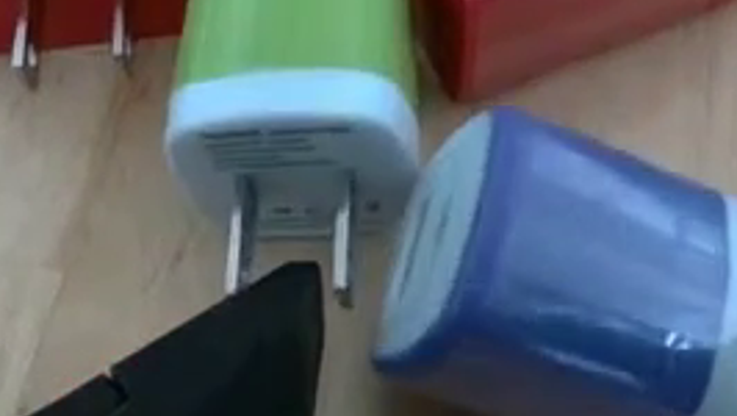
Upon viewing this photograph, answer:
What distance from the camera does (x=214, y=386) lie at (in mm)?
75

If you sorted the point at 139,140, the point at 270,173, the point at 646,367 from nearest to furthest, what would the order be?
the point at 646,367 < the point at 270,173 < the point at 139,140

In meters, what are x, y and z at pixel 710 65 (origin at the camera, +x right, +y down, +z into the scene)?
(0.054, -0.022, 0.135)

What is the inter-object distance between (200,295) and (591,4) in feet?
0.225

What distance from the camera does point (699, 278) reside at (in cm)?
9.3

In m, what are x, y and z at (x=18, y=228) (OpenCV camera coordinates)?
(-0.048, 0.003, 0.130)

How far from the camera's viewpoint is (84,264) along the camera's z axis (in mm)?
127

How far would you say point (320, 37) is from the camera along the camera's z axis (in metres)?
0.110

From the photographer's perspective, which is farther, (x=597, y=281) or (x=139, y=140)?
(x=139, y=140)

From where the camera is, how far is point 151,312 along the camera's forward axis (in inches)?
4.84

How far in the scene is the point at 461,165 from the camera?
0.340ft

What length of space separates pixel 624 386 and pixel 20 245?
84 mm

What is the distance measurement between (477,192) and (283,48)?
0.102 ft

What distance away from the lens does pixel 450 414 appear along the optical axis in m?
0.114

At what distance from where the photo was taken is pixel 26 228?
130mm

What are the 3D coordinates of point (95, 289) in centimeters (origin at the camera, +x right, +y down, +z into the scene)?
(-3.6, 1.1, 12.5)

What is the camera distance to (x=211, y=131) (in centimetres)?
10.8

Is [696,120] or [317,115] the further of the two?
[696,120]

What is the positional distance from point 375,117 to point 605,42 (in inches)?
1.85

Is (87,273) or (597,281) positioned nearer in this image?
(597,281)

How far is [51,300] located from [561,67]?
3.17 inches

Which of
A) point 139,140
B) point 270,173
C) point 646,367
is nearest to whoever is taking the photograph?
point 646,367
